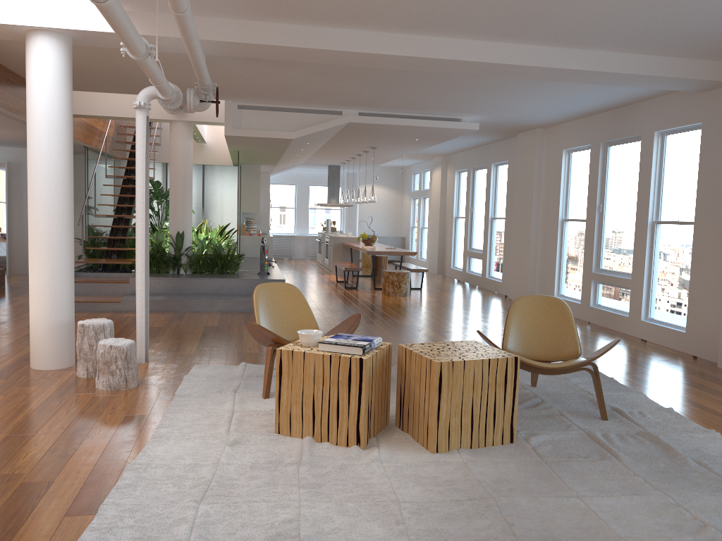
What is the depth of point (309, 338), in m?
3.683
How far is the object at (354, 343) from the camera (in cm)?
368.6
